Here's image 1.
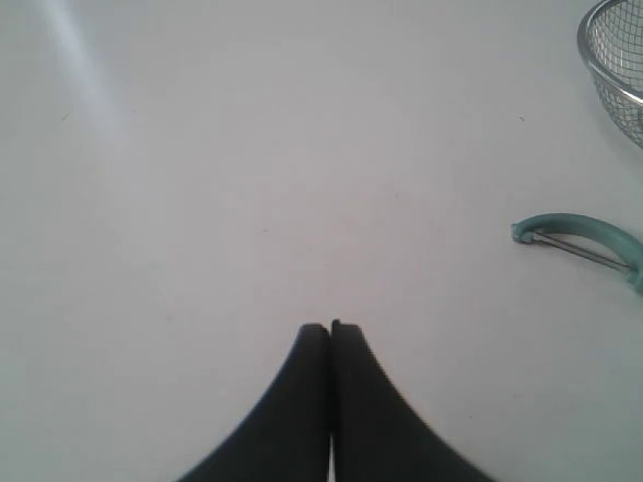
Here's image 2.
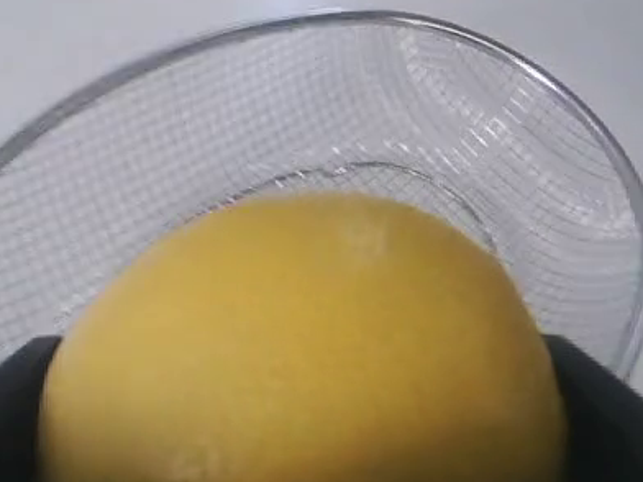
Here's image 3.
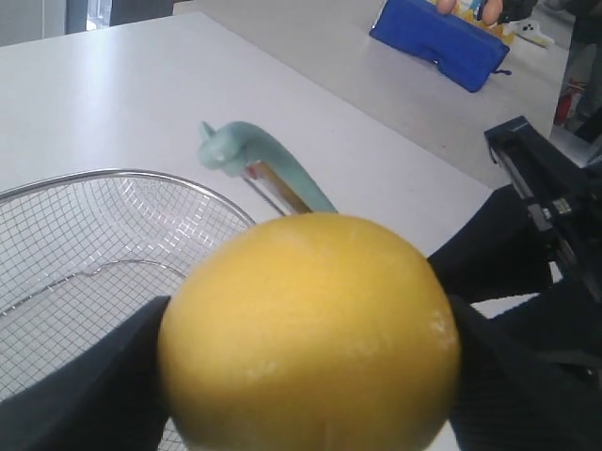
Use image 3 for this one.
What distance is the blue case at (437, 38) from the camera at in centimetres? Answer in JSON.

{"value_cm": 112.1}

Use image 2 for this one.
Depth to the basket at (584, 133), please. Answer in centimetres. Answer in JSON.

{"value_cm": 36.7}

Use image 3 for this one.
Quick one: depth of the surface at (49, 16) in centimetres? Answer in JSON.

{"value_cm": 112.4}

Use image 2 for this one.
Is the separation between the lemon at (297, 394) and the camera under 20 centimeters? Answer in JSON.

{"value": true}

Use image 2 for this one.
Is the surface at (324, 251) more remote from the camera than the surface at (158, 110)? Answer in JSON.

{"value": false}

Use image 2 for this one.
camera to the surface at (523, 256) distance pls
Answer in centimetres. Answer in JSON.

{"value_cm": 38.8}

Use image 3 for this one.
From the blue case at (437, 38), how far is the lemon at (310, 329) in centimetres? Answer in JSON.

{"value_cm": 116.8}

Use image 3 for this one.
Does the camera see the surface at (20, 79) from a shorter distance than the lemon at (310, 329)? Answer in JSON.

{"value": false}

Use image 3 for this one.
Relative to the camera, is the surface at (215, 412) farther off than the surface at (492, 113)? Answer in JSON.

{"value": false}

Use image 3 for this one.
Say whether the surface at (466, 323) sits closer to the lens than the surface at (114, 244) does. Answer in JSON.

{"value": true}

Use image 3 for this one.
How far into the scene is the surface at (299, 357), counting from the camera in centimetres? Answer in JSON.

{"value_cm": 8.0}

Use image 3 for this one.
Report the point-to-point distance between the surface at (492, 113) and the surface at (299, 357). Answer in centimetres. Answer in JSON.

{"value_cm": 104.6}

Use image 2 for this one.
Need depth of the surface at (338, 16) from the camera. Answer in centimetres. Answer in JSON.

{"value_cm": 37.4}

